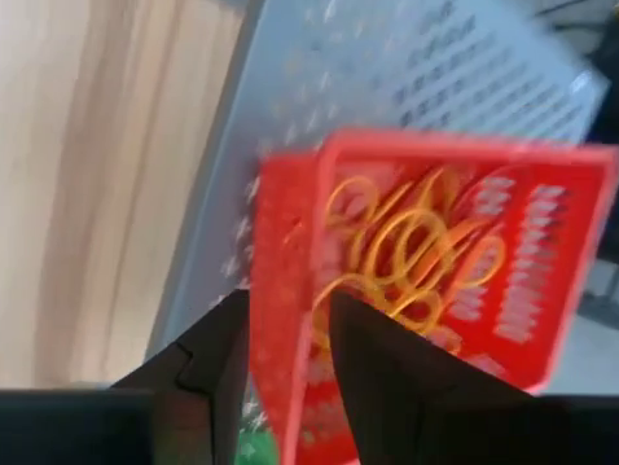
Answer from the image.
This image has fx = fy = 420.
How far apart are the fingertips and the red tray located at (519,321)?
~6.2 in

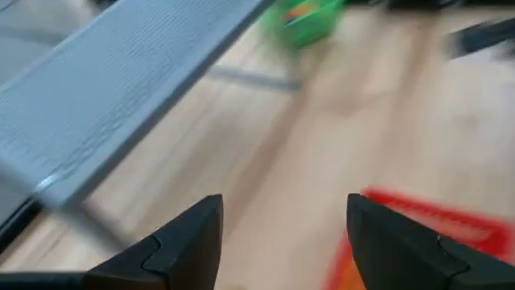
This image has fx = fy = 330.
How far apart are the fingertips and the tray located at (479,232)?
~8.5 in

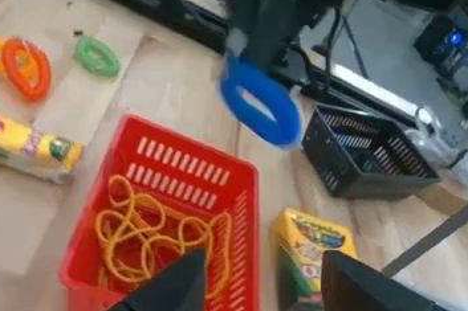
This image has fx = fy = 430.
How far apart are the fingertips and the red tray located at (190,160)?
~9.6 in

